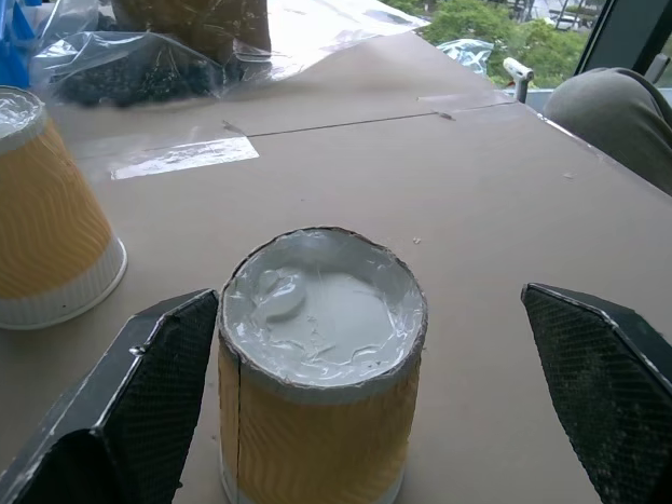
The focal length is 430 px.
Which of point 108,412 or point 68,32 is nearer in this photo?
point 108,412

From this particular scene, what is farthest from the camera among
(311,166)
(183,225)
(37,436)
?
(311,166)

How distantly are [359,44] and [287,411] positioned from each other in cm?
46.9

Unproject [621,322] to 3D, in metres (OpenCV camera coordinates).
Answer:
(0.048, 0.012, 0.072)

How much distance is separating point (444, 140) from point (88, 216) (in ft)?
0.830

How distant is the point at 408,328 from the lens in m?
0.095

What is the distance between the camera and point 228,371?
9.5cm

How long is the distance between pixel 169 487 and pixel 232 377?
25mm

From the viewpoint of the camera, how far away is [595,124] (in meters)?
0.476

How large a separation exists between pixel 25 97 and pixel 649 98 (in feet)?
1.993

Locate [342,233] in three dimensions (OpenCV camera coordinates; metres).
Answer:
(0.002, -0.005, 0.113)

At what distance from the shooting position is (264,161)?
11.63 inches

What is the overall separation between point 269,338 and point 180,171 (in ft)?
0.734

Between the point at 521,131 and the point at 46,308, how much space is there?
1.146ft

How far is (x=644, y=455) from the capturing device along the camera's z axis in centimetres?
6.3

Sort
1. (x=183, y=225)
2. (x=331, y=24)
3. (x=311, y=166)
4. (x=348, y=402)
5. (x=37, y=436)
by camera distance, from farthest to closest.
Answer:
(x=331, y=24) → (x=311, y=166) → (x=183, y=225) → (x=348, y=402) → (x=37, y=436)

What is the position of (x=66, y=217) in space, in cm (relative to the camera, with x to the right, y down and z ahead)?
(-11.1, -1.4, 17.3)

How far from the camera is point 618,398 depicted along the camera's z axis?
6.9cm

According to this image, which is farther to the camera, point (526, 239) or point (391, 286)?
point (526, 239)

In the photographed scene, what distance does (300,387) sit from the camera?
0.084 metres

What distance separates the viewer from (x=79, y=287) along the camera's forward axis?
0.612 ft

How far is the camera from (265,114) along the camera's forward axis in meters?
0.349

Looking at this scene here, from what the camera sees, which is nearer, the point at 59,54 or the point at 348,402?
the point at 348,402
